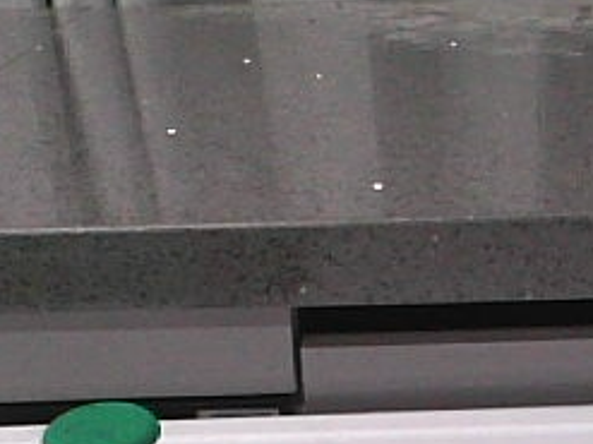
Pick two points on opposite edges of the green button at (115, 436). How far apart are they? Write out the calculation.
Actual size ≈ 3.7 cm
Endpoints: (44, 436), (157, 436)
Size in pixels = 157 - 44 = 113 px
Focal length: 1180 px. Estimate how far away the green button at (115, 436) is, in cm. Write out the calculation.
Distance from the camera = focal length * actual size / size in pixels = 1180 * 3.7 / 113 = 38.6 cm
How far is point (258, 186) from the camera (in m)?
0.565
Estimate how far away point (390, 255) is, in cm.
51.6
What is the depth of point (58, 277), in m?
0.521
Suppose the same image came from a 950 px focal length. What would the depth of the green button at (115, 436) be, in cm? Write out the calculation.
Distance from the camera = focal length * actual size / size in pixels = 950 * 3.7 / 113 = 31.1 cm
